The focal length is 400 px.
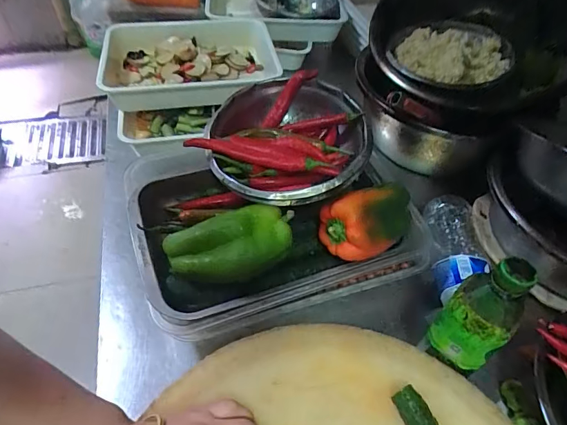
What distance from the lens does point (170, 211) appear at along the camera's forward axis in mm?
525

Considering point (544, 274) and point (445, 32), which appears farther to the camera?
point (445, 32)

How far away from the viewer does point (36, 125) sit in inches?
77.48

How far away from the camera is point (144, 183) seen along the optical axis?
526 mm

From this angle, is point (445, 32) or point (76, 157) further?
point (76, 157)

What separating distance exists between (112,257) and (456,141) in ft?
1.793

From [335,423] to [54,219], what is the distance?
1.578 metres

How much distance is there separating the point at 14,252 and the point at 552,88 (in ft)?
5.604

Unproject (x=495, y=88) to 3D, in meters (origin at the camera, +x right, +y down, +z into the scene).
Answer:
(0.319, -0.186, 0.604)

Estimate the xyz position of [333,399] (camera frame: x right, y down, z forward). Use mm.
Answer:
(50, 186, 398)

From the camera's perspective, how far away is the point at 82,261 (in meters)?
1.498

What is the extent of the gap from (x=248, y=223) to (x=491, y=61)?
19.44 inches

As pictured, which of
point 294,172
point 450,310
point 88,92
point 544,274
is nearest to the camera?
point 450,310

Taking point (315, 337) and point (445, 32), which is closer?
point (315, 337)

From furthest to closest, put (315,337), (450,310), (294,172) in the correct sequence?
(294,172) → (315,337) → (450,310)

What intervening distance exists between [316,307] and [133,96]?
1.436 feet

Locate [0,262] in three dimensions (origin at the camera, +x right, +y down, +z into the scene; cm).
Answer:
(-106.3, 18.8, 150.4)

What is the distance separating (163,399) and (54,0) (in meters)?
2.389

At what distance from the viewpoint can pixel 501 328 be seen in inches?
13.74

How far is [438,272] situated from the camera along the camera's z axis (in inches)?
21.14

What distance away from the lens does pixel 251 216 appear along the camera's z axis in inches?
17.19

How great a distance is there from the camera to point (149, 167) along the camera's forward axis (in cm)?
53.1

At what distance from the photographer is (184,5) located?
88.7cm
